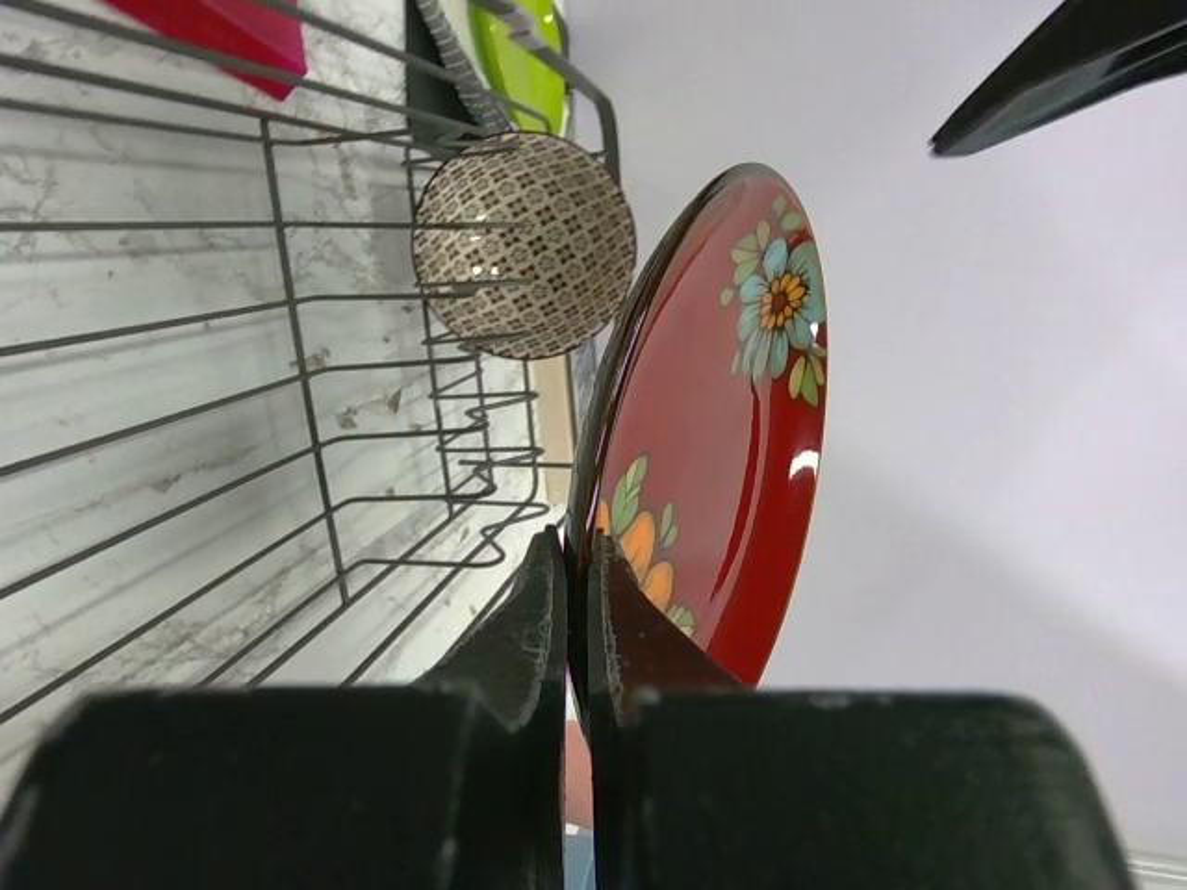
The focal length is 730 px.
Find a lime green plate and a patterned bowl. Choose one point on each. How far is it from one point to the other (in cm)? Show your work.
Lime green plate: pixel (512, 69), depth ≈ 50.6 cm
Patterned bowl: pixel (525, 221), depth ≈ 37.3 cm
Offset in the image plane ≈ 15.0 cm
Depth offset = 50.6 - 37.3 = 13.3 cm
Straight-line distance = √(offset in the image plane² + depth offset²) = √(15.0² + 13.3²) = 20.0 cm
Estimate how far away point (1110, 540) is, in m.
0.671
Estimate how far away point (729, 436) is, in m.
0.212
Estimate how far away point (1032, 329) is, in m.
0.647
